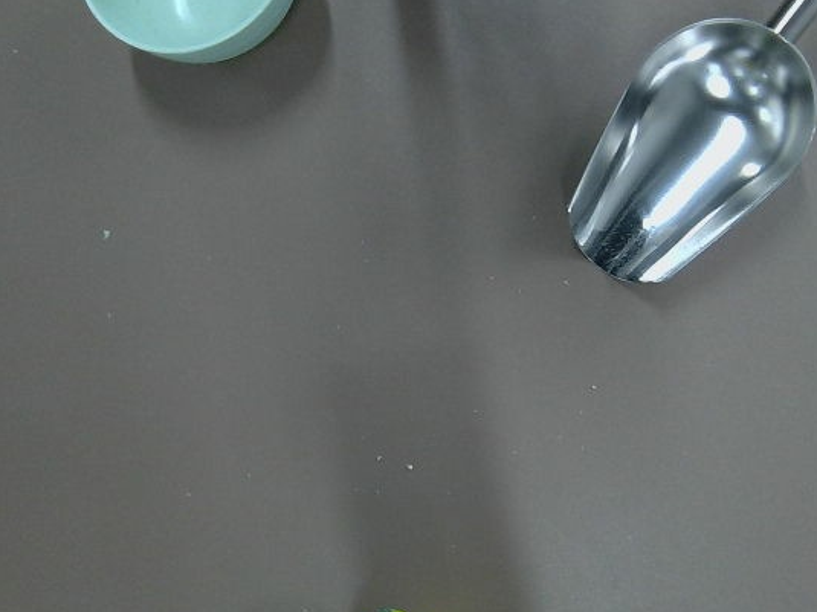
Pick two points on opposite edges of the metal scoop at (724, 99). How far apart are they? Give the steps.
Real span ≈ 9.5 cm
Edges: (652, 54), (804, 151)
Apparent span = sqrt((804 - 652)^2 + (151 - 54)^2) = 180 px
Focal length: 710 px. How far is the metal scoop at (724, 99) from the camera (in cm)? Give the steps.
Depth = focal length * real span / apparent span = 710 * 9.5 / 180 = 37.5 cm
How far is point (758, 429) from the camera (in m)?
0.395
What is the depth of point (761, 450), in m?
0.394
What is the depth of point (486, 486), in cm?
41.3
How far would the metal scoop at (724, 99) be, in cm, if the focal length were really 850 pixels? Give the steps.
Depth = focal length * real span / apparent span = 850 * 9.5 / 180 = 44.9 cm
